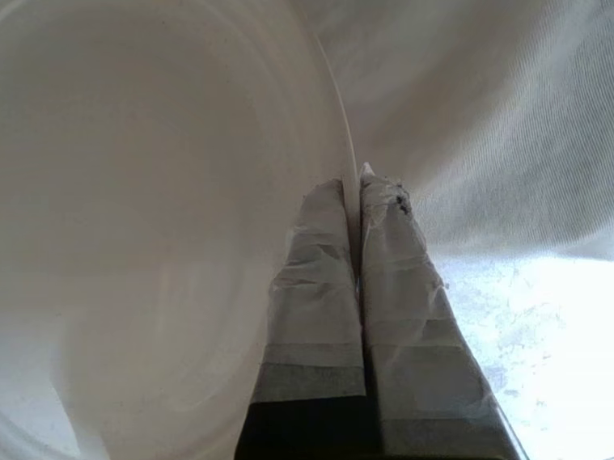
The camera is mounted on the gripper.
The range from the camera to the plate @ (73, 213) is 0.189 meters.
The spot at (35, 78) appears at a camera distance of 0.182 meters.
From the lens, the spot at (470, 16) is about 0.175 meters away.
Measured from the camera, the spot at (435, 16) is 0.181 meters away.
distance from the plate @ (73, 213) to the spot at (421, 170) is roughly 0.127 meters
The spot at (469, 78) appears at a camera distance of 0.177 meters.
In camera coordinates, the spot at (213, 258) has a depth of 0.174 meters.
